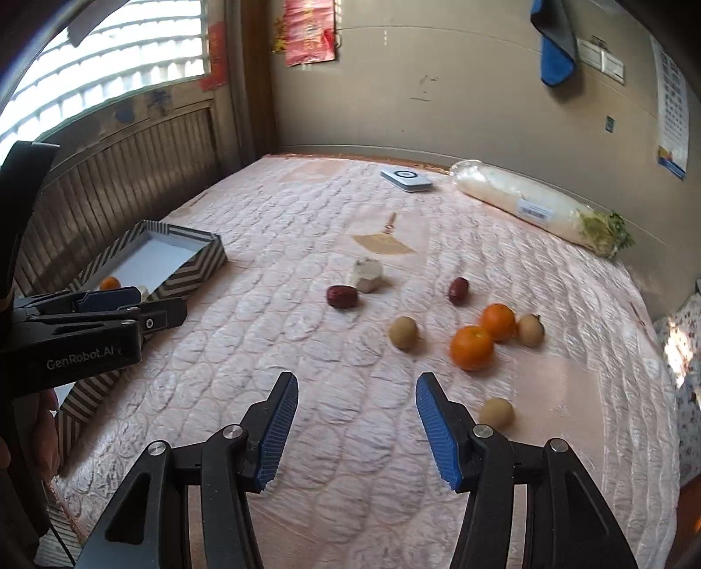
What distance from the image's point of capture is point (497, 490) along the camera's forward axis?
5.0 cm

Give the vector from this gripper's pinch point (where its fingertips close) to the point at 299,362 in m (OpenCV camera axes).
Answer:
(-0.041, 0.003, 0.071)

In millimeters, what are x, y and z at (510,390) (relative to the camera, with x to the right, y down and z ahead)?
(121, 60, 174)

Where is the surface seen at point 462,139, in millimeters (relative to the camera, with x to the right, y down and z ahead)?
(303, -475, 592)

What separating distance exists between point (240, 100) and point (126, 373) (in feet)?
2.624

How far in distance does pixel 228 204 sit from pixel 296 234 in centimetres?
19.9

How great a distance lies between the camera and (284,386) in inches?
3.98

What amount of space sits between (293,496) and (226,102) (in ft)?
2.886

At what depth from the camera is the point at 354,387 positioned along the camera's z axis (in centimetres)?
18.4

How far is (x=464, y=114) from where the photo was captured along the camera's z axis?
1.762 ft

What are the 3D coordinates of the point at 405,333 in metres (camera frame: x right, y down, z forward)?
(0.039, 0.017, 0.197)

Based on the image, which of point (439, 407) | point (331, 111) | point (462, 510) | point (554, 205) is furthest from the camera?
point (331, 111)

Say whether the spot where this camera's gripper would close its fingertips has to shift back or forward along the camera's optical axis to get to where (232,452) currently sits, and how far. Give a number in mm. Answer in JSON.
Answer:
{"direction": "back", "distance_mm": 64}

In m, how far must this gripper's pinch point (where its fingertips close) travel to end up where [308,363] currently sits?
0.078

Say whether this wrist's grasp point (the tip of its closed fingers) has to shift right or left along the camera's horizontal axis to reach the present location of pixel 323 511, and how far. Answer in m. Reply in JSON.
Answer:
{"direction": "left", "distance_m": 0.018}

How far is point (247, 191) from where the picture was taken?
0.448m

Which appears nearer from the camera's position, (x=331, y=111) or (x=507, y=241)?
(x=507, y=241)

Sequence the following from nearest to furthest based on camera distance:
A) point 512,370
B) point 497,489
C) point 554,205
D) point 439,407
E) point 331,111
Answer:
1. point 497,489
2. point 439,407
3. point 512,370
4. point 554,205
5. point 331,111

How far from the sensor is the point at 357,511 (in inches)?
4.96

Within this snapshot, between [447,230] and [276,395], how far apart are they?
31.7 cm

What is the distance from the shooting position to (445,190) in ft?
1.407

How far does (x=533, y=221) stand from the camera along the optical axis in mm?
342

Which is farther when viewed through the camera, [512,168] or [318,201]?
[512,168]

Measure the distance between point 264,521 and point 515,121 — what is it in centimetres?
88.5

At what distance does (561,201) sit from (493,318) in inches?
11.14

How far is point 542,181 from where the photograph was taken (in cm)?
56.8

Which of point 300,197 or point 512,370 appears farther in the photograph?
point 300,197
